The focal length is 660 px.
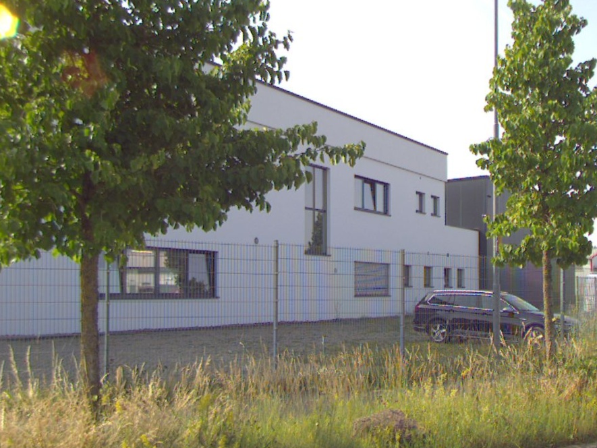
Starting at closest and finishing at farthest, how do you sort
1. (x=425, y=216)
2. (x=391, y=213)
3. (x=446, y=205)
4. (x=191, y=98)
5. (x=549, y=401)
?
1. (x=191, y=98)
2. (x=549, y=401)
3. (x=391, y=213)
4. (x=425, y=216)
5. (x=446, y=205)

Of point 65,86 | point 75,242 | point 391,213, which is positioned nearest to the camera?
point 75,242

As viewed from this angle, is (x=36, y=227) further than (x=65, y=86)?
No

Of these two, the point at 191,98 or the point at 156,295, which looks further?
the point at 156,295

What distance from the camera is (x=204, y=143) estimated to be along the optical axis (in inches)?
185

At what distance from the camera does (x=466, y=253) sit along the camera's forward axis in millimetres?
40995

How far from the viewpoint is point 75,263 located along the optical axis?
16.8 feet

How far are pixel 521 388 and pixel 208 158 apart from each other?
491 cm

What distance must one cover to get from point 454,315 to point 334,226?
17647 mm

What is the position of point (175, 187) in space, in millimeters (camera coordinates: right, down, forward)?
(-979, -278, 5388)

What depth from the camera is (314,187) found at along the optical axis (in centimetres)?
3165

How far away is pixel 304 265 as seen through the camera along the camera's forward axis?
27760mm

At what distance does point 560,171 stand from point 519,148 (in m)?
0.63

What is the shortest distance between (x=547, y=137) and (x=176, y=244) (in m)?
5.23

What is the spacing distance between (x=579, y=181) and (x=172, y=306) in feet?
53.5

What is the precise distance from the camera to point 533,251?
8722mm

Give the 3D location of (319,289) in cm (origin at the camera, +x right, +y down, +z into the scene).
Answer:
(92, 271, 2849)

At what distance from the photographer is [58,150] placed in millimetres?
4545

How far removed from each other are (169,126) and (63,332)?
14224mm

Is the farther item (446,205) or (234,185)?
(446,205)

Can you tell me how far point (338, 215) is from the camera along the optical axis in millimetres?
29880

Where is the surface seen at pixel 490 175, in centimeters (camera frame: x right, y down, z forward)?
(263, -63, 908)

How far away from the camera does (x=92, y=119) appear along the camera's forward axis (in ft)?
14.5
